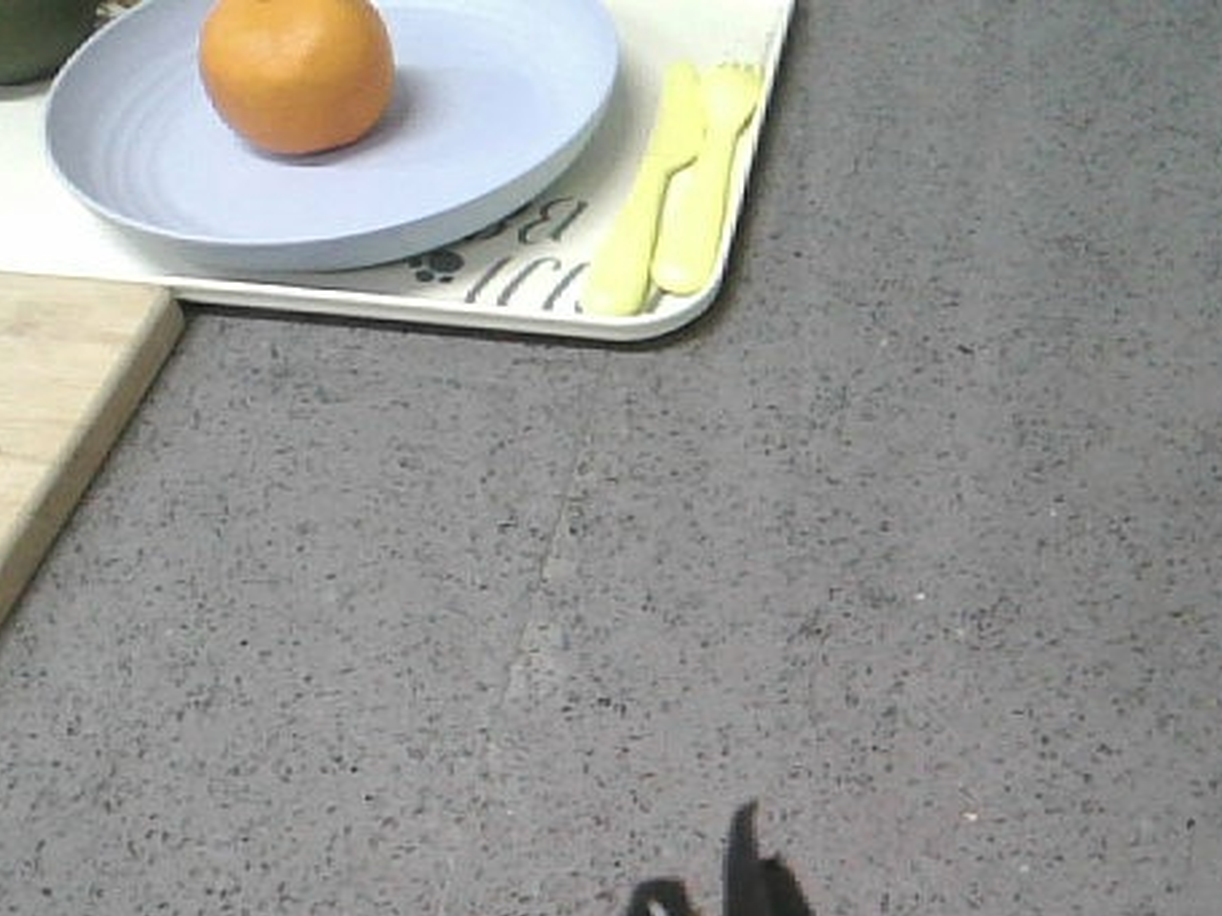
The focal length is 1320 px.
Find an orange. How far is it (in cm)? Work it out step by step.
Position in the image: (299, 73)
Edge pixels: (202, 77), (393, 77)
Span in the image = 393 - 202 = 191 px
Physical span ≈ 7.0 cm
Depth = focal length · physical span / span in the image = 1320 · 7.0 / 191 = 48.4 cm
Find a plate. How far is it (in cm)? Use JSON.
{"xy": [500, 79], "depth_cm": 57.4}
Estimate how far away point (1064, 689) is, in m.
0.368
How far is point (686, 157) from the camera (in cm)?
52.4
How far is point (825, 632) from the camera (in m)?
0.383
